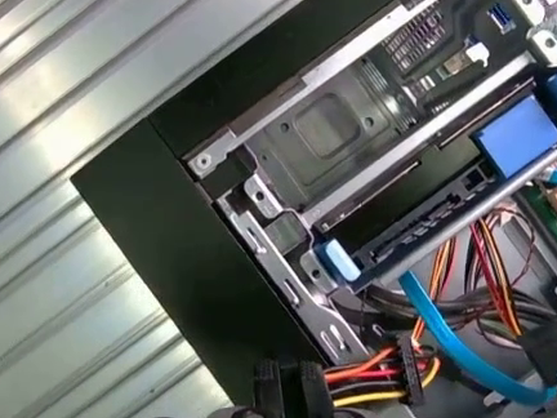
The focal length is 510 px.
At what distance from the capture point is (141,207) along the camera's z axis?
0.579 ft

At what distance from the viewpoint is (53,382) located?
35.5cm

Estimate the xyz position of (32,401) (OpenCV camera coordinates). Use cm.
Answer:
(-17.3, 13.6, 35.5)

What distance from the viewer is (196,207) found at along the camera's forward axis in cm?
17.7

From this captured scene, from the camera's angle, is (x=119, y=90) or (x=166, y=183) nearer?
(x=166, y=183)

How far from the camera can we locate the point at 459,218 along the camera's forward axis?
0.669 feet

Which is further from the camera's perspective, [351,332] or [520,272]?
[520,272]

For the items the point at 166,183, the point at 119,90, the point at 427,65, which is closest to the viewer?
the point at 166,183

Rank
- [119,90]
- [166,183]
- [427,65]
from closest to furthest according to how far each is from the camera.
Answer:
1. [166,183]
2. [427,65]
3. [119,90]

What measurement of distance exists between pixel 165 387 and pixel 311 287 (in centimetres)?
20.7

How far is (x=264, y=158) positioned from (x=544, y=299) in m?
0.211

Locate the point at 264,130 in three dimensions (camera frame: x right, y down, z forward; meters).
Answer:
(-0.009, -0.053, 0.344)

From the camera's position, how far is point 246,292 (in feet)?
0.586

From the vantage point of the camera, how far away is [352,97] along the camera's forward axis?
345 millimetres

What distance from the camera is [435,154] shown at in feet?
0.647

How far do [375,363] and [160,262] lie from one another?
82 mm

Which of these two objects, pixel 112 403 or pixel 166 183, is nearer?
pixel 166 183

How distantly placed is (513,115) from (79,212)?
0.920ft

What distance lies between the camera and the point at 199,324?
179mm

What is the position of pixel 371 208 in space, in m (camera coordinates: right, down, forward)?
(0.036, 0.000, 0.198)

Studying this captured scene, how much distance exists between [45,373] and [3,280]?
0.236 feet

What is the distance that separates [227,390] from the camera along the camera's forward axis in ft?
0.592

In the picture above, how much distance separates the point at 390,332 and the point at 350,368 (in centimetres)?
11.0
